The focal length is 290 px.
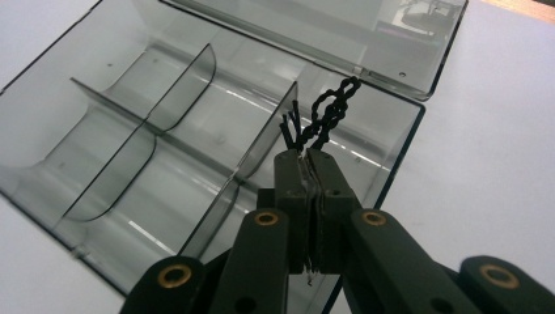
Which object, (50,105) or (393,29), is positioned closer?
(50,105)

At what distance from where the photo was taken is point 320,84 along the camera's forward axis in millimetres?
174

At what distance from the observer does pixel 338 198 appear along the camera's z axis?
0.077 meters

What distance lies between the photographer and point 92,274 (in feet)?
0.481

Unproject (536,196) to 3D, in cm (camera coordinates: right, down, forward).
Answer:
(13.1, 2.0, 14.3)

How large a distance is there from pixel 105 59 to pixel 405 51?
0.644 feet

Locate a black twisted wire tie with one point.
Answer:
(327, 114)

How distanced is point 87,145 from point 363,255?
17.9cm

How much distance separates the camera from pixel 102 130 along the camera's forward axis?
6.99 inches

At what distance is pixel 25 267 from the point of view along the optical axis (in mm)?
151

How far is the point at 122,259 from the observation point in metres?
0.147

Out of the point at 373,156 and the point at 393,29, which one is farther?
the point at 393,29

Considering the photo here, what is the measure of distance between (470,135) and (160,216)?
0.176m

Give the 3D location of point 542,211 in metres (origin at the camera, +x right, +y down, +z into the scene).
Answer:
(0.131, 0.027, 0.140)

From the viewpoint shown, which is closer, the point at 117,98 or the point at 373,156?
the point at 373,156

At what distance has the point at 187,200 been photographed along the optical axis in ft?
0.507

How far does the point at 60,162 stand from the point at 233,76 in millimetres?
118

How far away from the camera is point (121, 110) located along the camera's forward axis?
0.161 meters
